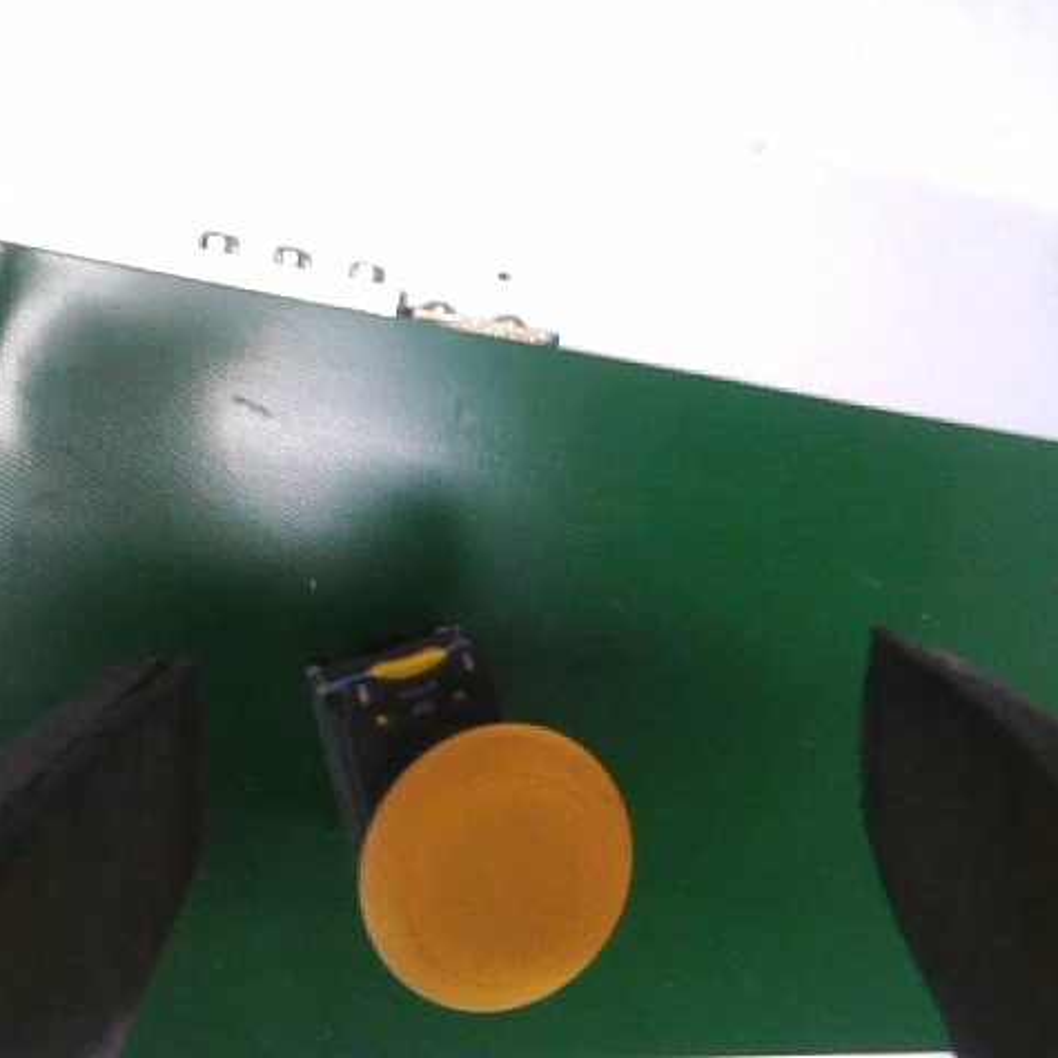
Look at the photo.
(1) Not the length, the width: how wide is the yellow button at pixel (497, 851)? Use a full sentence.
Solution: For the yellow button at pixel (497, 851), the width is 39 mm.
